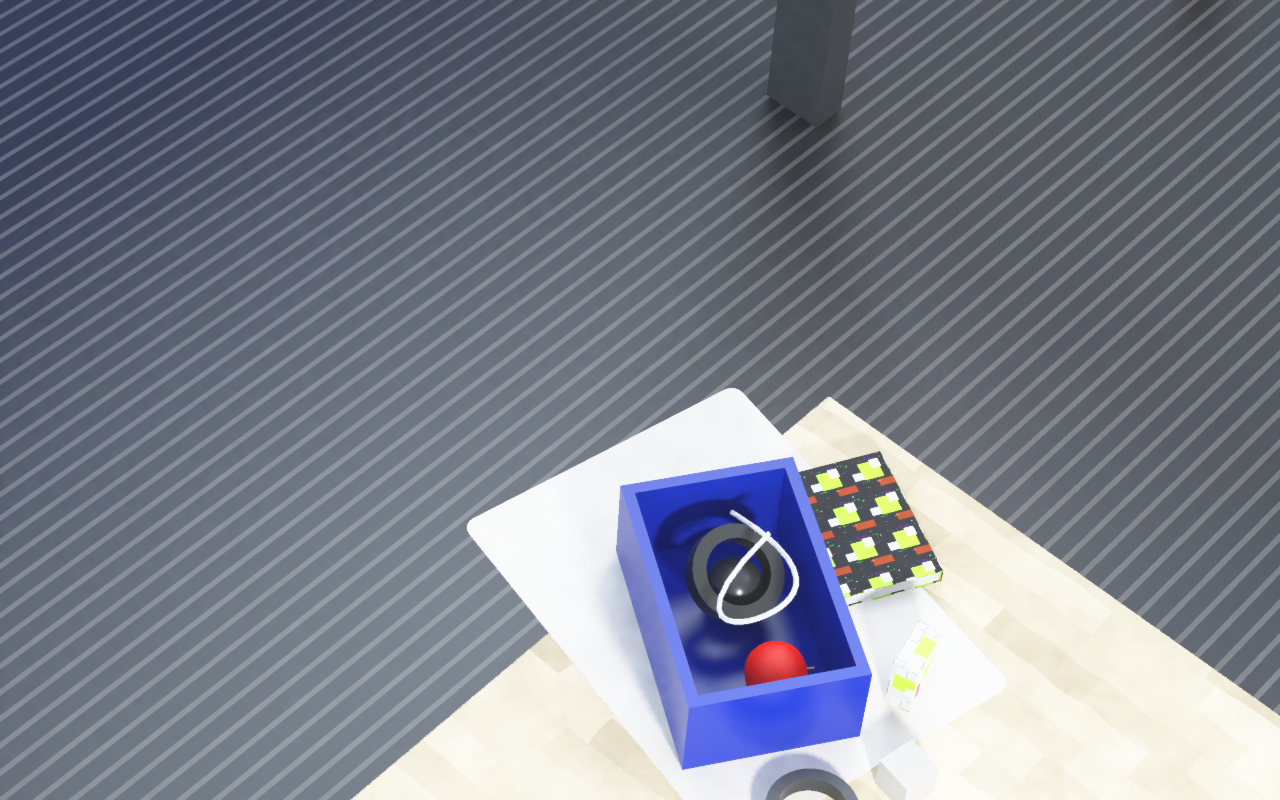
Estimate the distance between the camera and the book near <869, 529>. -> About 9.9 ft
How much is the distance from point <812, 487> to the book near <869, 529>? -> About 0.3 ft
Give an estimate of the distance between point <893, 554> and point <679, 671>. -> About 1.2 ft
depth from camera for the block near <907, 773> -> About 9.1 ft
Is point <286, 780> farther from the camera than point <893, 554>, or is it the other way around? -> Point <286, 780>
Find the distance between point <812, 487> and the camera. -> About 10.0 ft
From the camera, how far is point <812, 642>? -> About 9.6 ft
